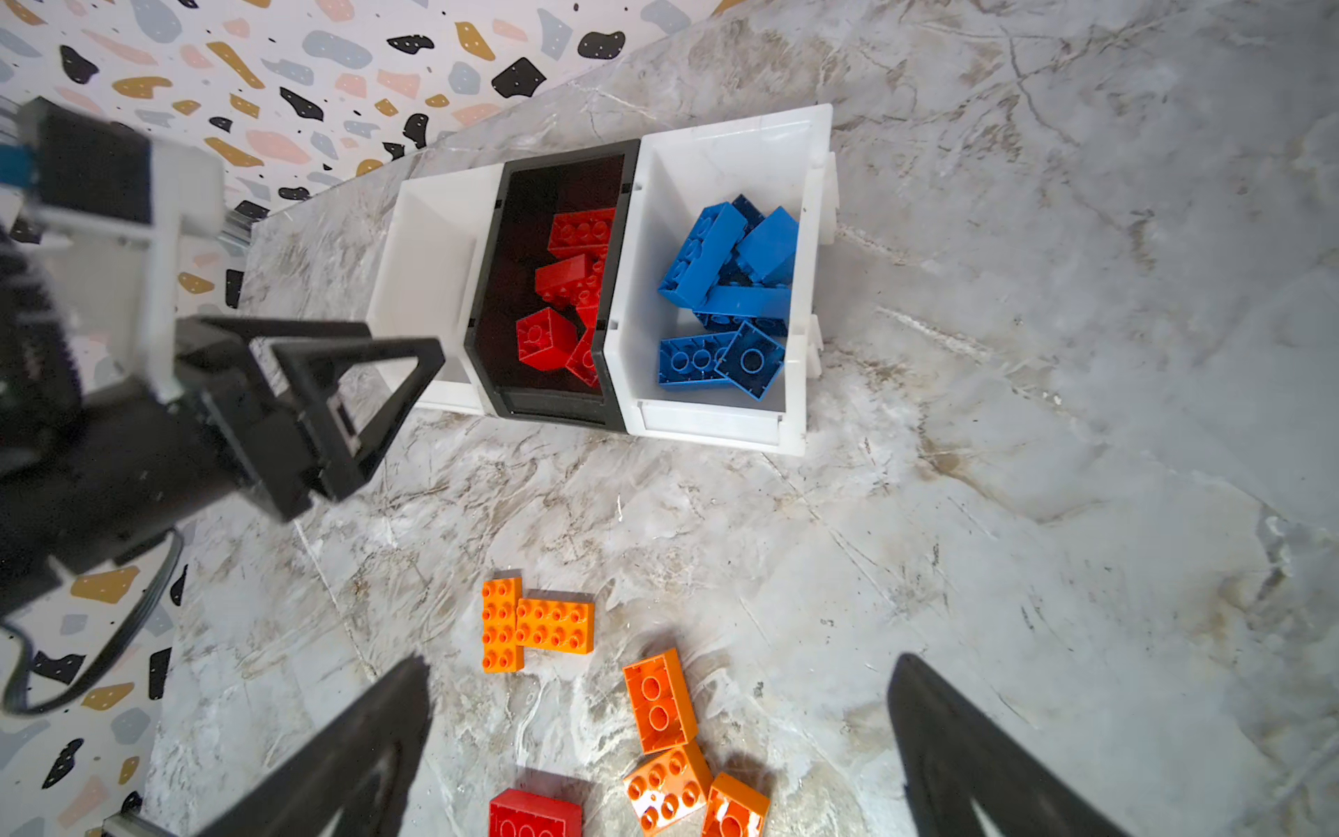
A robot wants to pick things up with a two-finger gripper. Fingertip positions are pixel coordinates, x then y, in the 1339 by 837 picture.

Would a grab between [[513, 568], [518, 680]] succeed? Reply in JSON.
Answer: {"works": true}

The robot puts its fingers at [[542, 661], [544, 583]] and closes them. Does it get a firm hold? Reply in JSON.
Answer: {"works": true}

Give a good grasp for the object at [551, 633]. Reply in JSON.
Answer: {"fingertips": [[539, 582], [540, 663]]}

